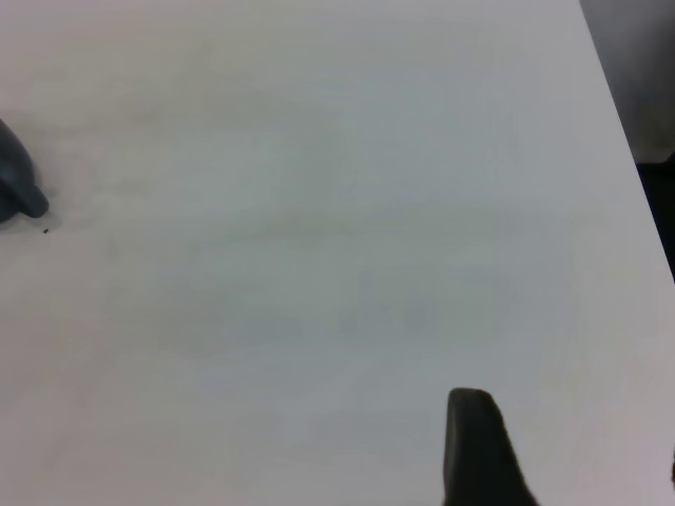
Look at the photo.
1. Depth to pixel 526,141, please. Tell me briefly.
24.5 in.
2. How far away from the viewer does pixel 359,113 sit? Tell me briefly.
It's roughly 25.0 in from the lens.
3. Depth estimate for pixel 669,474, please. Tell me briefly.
About 18.5 in.
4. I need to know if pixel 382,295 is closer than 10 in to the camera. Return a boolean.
False
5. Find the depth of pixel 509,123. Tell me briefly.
Depth: 24.9 in.
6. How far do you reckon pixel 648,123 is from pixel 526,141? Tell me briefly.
Close to 43.3 in.
